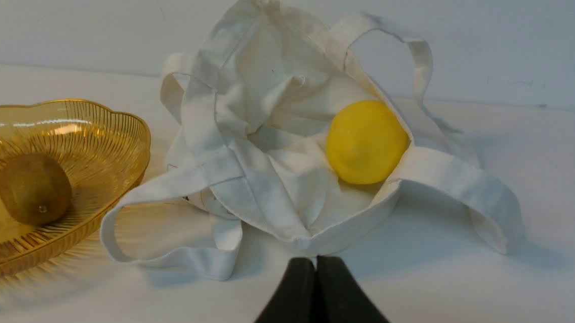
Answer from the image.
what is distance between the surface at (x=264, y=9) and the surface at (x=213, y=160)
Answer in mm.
157 millimetres

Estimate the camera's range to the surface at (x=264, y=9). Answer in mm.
411 millimetres

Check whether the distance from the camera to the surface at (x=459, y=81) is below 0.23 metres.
No

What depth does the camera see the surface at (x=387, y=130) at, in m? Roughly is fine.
0.35 metres

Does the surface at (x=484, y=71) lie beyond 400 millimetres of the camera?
Yes

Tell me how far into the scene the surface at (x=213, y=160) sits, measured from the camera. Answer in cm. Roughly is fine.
34 centimetres

